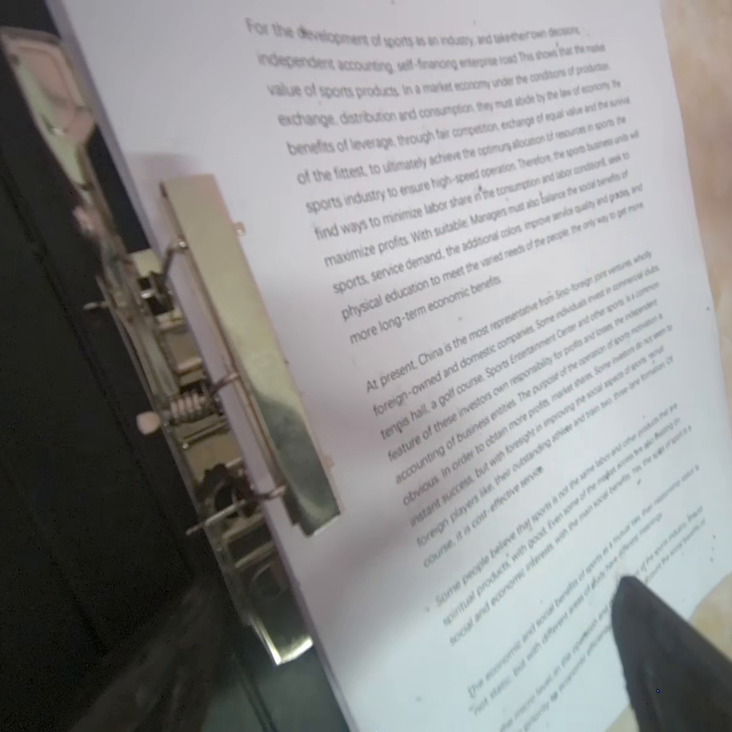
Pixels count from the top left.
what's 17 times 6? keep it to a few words It's 102
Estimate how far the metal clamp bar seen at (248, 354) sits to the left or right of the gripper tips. 1.4 inches left
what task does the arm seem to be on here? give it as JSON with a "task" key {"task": "handling printed paper in a clamp folder"}
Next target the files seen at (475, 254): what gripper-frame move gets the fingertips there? 0.9 inches right, 2.3 inches up and 2.8 inches forward
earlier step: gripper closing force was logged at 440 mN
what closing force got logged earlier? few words 440 mN
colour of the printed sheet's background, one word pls white
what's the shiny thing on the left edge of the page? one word clamp
